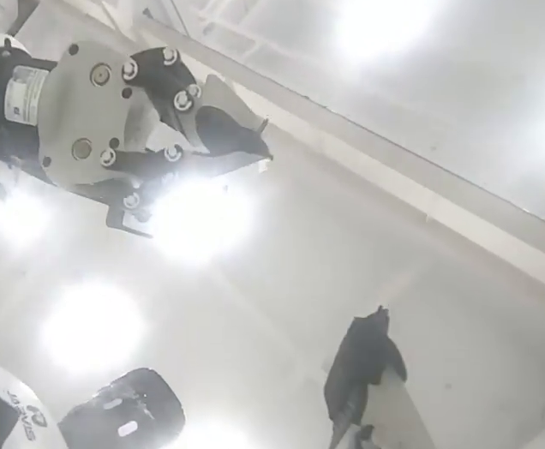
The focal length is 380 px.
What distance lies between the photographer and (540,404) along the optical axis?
250.9cm

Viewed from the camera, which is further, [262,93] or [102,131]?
[262,93]

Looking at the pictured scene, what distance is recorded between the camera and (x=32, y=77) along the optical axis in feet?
0.702

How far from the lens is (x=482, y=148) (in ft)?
8.691

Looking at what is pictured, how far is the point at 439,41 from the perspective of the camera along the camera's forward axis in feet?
10.253

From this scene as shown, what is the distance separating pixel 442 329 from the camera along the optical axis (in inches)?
108.80

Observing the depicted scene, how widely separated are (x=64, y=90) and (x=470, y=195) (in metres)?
2.445

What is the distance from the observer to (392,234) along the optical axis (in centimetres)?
309.8

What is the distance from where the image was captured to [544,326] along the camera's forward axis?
269.1 centimetres

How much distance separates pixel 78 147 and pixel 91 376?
3425mm

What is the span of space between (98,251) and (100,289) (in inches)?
18.03

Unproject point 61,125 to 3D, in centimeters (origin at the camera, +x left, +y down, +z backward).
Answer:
(11.9, -5.6, -20.6)

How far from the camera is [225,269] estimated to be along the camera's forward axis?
3.251 metres

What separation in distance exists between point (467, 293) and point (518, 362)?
0.482m

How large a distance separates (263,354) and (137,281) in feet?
4.536

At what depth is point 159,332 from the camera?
121.72 inches

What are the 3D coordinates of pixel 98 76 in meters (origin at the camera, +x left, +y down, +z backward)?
(0.097, -0.080, -0.211)

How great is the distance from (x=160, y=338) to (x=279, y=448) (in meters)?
1.286

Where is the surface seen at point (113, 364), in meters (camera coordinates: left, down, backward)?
(1.396, 1.230, -2.993)
